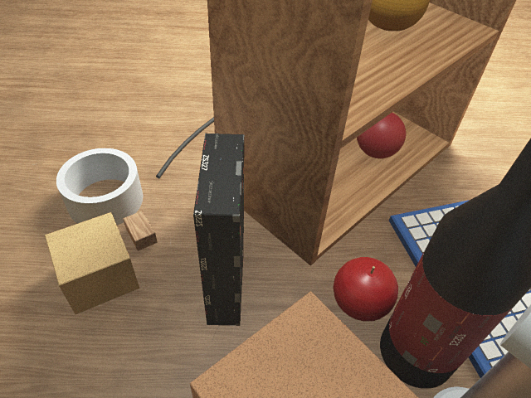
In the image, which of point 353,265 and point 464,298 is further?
point 353,265

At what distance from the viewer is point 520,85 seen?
2.648 ft

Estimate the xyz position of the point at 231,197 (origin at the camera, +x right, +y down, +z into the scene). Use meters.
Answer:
(-0.026, -0.001, 0.357)

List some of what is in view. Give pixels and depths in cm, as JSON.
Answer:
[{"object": "block", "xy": [140, 230], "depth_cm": 53.5}, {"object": "ball", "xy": [383, 138], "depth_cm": 60.2}]

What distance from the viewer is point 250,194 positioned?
554mm

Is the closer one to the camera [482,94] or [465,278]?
[465,278]

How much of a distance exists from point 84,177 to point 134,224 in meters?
0.112

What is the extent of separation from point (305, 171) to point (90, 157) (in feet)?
0.969

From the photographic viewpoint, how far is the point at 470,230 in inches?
12.14

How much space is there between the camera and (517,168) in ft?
0.901

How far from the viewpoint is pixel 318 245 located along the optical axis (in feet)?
1.689

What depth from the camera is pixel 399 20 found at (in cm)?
50.2

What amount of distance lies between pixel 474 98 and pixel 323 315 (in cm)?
53.3

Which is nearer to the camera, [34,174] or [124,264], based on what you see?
[124,264]

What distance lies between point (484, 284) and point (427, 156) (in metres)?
0.379

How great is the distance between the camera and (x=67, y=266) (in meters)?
0.452

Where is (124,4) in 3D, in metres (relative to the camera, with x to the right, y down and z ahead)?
(-0.296, -0.407, 0.953)

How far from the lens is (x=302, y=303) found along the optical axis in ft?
1.470
